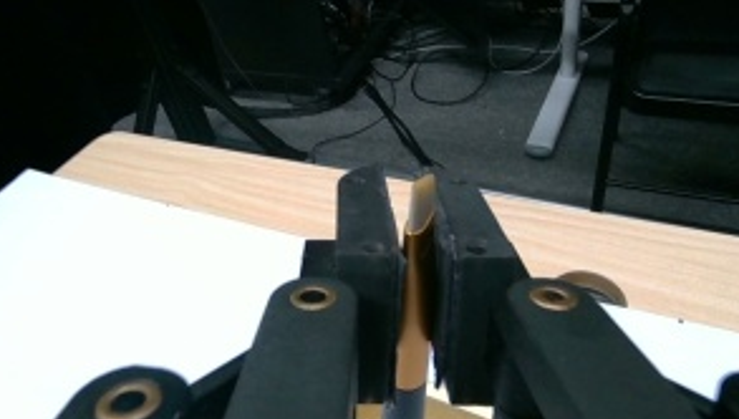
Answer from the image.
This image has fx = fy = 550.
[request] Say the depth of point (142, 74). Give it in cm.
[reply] It's roughly 151.9 centimeters from the lens.
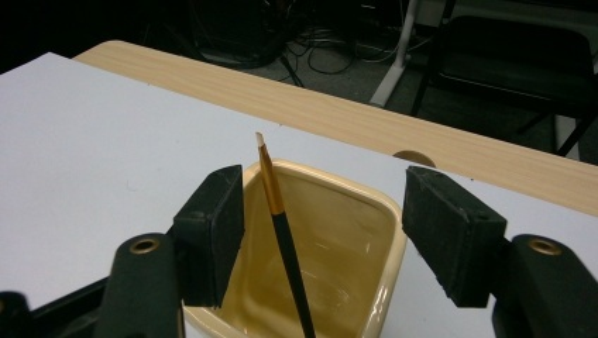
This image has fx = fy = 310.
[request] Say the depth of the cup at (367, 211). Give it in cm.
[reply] It's roughly 14.9 centimeters from the lens.
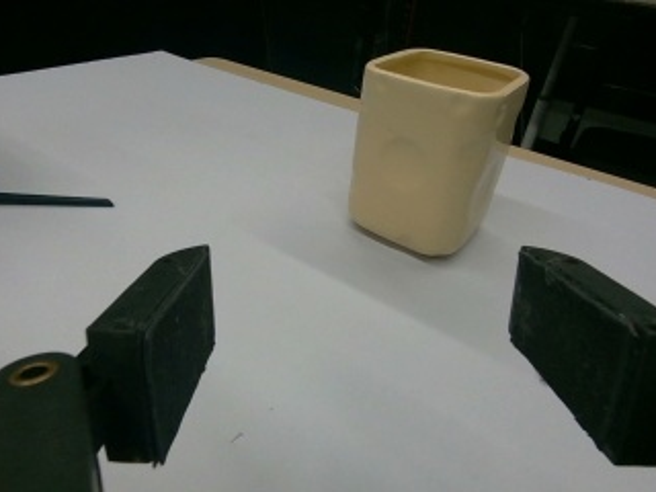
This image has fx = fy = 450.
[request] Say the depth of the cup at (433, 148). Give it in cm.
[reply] It's roughly 24.9 centimeters from the lens.
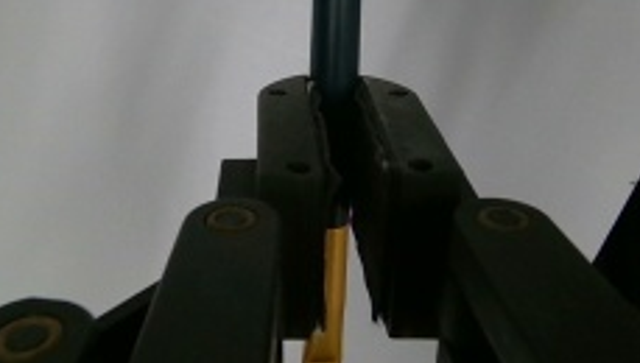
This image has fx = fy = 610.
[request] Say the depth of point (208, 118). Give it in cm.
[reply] It's roughly 18.6 centimeters from the lens.
